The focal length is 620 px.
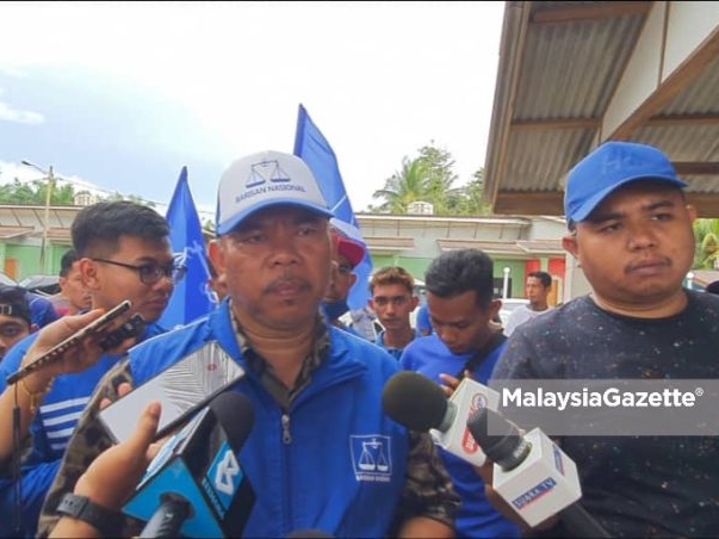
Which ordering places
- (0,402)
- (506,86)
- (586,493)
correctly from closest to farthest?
(586,493) < (0,402) < (506,86)

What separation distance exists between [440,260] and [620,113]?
107 centimetres

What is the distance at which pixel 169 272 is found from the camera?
9.24ft

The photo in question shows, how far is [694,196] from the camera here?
12.1 ft

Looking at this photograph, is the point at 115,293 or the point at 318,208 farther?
the point at 115,293

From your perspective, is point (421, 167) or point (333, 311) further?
point (421, 167)

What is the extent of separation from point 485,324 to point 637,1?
1.51 meters

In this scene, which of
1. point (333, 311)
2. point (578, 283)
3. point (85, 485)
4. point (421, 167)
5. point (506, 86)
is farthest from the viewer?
point (421, 167)

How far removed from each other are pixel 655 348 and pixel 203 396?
3.97 ft

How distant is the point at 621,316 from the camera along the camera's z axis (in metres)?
1.78

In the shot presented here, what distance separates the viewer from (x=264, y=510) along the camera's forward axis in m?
1.57

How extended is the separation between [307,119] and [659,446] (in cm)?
421

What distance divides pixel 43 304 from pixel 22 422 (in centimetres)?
279

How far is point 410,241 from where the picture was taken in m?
22.8

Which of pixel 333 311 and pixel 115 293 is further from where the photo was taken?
pixel 333 311

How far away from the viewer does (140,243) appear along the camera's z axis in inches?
106

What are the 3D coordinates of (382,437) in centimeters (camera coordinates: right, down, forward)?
(6, 47, 173)

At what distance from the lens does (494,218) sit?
77.3ft

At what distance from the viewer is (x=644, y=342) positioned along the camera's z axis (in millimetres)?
1724

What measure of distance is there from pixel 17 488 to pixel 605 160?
2.02 m

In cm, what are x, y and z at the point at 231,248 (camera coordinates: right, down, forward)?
(-36, -6, 178)

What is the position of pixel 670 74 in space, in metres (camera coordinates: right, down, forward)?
(0.98, -0.61, 1.94)

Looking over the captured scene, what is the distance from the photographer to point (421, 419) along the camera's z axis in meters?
1.40
